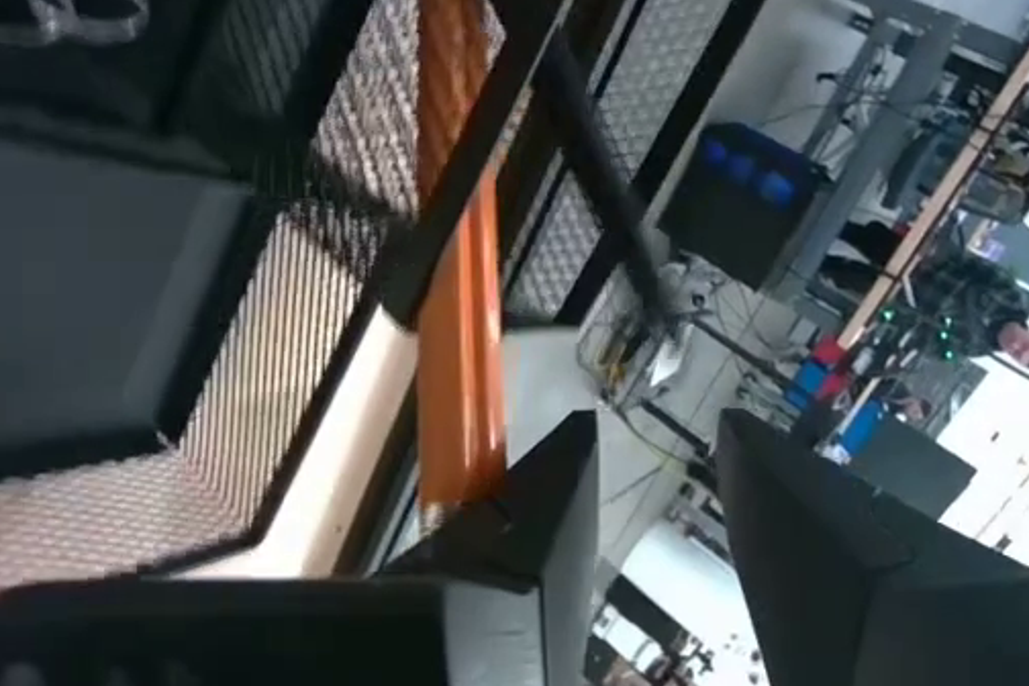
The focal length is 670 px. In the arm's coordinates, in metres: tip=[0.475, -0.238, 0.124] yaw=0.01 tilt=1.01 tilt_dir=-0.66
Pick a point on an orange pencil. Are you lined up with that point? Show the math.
Orange pencil: pixel (458, 254)
Where the gripper would land if lowered vertically: (231, 133)
Offset right in the image ≈ -0.012 m (measured in the arm's xy plane; from this camera angle, the point appears right of the landing spot)
Offset up in the image ≈ 0.032 m (measured in the arm's xy plane; from this camera angle, the point appears below the landing spot)
Image right, in the arm's axes = (cos(yaw), sin(yaw)) = (cos(0.01), sin(0.01)) = (1.000, 0.010)
Image up, in the arm's axes = (-sin(yaw), cos(yaw)) = (-0.010, 1.000)
Move = offset right × image right + offset up × image up = -0.012 × (1.000, 0.010) + 0.032 × (-0.010, 1.000) = (-0.012, 0.032) m
New position = tip + move = (0.475, -0.238) + (-0.012, 0.032) = (0.463, -0.206) m
Distance to move = √((-0.012)² + 0.032²) = 0.034 m
Lined up (within 0.02 m)? 0.034 ≥ 0.02, so no
